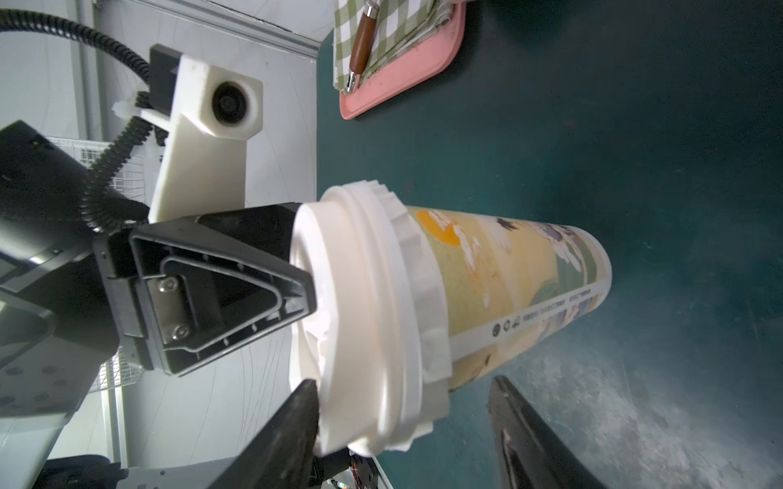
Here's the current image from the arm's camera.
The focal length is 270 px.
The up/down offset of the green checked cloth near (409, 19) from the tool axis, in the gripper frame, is 16.6 centimeters up.
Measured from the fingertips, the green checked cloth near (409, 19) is 39.5 centimeters away.
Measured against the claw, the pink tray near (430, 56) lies right.
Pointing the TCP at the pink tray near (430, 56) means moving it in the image up.
